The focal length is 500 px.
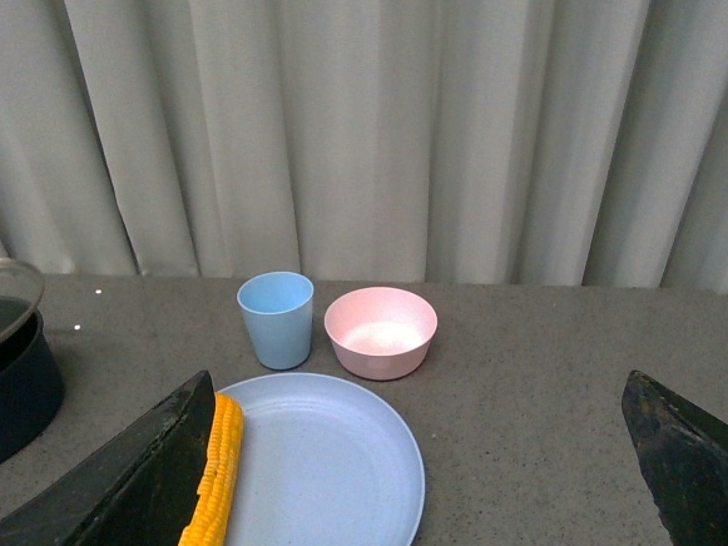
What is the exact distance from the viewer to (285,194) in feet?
2.04

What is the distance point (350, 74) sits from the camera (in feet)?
1.77

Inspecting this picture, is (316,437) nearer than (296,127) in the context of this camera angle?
Yes

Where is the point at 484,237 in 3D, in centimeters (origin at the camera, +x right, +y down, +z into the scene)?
(15.7, -4.7, 64.9)

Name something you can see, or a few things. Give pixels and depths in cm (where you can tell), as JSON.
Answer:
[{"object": "corn", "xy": [211, 485]}, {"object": "plate", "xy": [331, 467], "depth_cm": 41.8}]

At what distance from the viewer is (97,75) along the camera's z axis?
529 millimetres

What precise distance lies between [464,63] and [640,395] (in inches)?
20.81

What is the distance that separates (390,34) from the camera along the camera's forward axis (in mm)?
513

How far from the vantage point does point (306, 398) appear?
0.47m

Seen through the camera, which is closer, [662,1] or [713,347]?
[662,1]

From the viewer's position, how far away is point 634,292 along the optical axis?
2.138 ft

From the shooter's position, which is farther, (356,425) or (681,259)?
(681,259)

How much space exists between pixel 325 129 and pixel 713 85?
42.3 cm

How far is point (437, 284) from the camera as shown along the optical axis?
672mm

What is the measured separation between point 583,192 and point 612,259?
0.420ft

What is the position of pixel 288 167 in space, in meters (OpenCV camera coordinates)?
(-0.093, -0.131, 0.615)

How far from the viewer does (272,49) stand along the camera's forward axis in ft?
1.76

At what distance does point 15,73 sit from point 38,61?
0.03 m
